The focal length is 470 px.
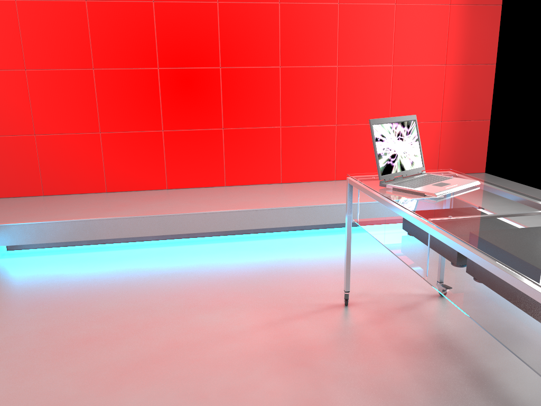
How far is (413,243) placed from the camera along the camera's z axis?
193 cm

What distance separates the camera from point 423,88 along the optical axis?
4.19 meters

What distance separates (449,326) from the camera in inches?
87.4

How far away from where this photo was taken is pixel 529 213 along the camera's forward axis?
1.59 metres

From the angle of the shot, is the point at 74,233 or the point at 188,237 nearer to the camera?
the point at 74,233

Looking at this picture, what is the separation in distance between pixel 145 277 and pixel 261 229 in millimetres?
1077

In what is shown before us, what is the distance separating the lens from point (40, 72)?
3.63 meters

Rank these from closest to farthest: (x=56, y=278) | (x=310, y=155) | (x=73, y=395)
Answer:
1. (x=73, y=395)
2. (x=56, y=278)
3. (x=310, y=155)

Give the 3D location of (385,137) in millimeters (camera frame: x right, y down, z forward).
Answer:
(498, -285, 2031)

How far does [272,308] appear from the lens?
2.42 meters

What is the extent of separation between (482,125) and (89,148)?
3.52 m

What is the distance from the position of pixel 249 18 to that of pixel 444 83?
1.83 meters

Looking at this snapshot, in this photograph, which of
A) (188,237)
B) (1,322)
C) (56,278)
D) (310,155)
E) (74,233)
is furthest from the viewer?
(310,155)

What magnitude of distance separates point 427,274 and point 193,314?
4.08 ft

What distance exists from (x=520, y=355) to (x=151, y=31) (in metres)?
3.44

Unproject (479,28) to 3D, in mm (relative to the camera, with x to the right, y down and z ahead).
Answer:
(1847, -1539, 4142)

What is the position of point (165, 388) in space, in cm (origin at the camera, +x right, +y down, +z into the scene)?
(-41, 71, 180)

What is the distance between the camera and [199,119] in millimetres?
3921

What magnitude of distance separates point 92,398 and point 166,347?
1.31 feet

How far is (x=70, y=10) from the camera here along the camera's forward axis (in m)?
3.56

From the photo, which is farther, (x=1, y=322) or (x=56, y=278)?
(x=56, y=278)

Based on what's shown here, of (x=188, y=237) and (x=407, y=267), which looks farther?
(x=188, y=237)

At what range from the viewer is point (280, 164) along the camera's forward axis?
414 centimetres
